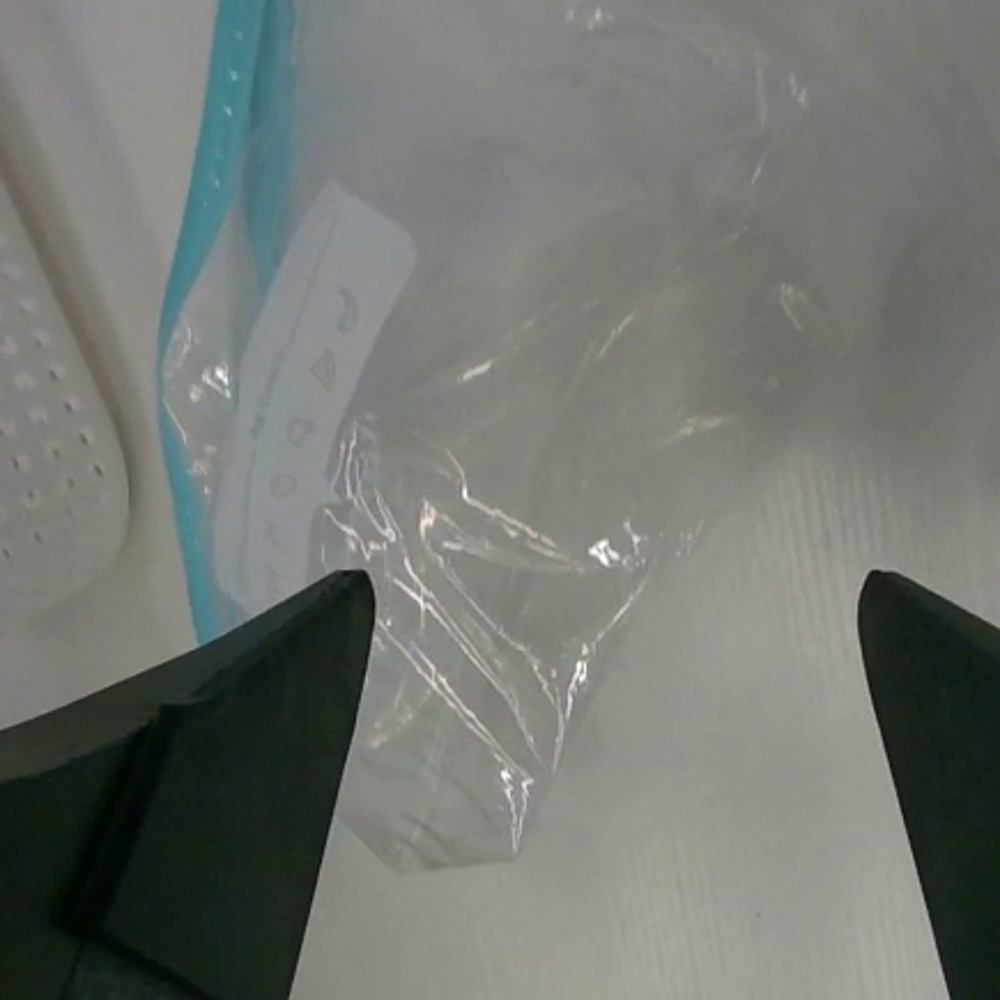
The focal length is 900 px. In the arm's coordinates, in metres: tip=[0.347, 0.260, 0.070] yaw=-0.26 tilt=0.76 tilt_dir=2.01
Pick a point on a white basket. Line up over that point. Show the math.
White basket: pixel (3, 488)
Where the gripper would land: (753, 494)
Error right in the picture: about -0.212 m
Error up in the picture: about -0.018 m
Picture right, in the arm's axes = (cos(yaw), sin(yaw)) = (cos(-0.26), sin(-0.26)) = (0.966, -0.257)
Picture up, in the arm's axes = (-sin(yaw), cos(yaw)) = (0.257, 0.966)
Move = error right * picture right + error up * picture up = -0.212 * (0.966, -0.257) + (-0.018) * (0.257, 0.966) = (-0.209, 0.037) m
New position = tip + move = (0.347, 0.260) + (-0.209, 0.037) = (0.138, 0.297) m
Length of the move = sqrt((-0.209)^2 + 0.037^2) = 0.212 m
Lined up before moving (within 0.02 m)? 0.212 >= 0.02, so no
